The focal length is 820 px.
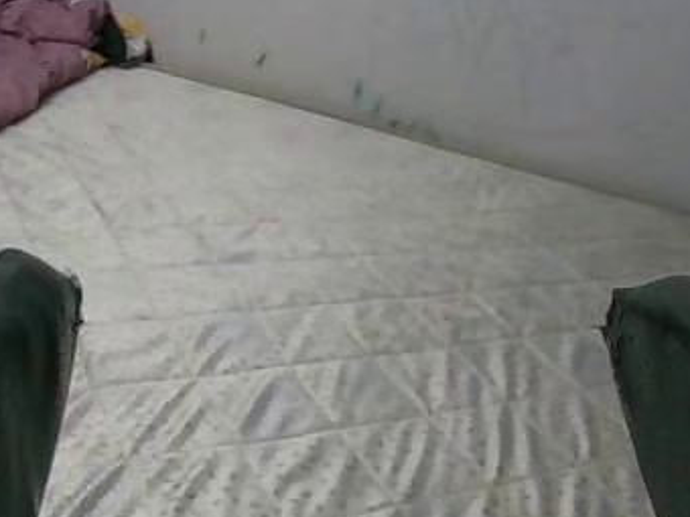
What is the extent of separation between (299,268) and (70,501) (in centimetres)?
43.7

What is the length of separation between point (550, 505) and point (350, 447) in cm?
17.5

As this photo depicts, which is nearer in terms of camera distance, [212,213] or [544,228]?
[212,213]

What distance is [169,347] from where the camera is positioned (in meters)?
0.785

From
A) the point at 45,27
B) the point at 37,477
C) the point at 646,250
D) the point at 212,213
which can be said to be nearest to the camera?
the point at 37,477

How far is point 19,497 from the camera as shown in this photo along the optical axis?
8.0cm

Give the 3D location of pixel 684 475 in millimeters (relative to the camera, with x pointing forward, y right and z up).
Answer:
(90, 36, -23)

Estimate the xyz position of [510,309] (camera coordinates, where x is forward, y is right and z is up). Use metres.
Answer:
(0.987, 0.192, -0.060)

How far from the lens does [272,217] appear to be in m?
1.074

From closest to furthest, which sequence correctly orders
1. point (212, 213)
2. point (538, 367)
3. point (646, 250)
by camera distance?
point (538, 367)
point (212, 213)
point (646, 250)

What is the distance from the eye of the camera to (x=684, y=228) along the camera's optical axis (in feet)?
4.335

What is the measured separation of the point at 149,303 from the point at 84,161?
0.363 metres

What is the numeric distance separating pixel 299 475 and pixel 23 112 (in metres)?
0.801

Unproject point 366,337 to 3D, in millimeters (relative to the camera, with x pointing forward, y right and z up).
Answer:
(873, 21, -83)

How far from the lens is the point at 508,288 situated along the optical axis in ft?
3.388

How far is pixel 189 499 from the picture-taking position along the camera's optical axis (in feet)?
2.047

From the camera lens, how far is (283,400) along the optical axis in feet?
2.471

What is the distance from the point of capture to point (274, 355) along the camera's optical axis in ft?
2.658

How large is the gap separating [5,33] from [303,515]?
1.124 metres

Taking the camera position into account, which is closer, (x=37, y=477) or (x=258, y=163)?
(x=37, y=477)

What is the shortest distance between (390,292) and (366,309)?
0.055 meters

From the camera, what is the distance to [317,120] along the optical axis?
1442 mm

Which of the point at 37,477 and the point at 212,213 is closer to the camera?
the point at 37,477
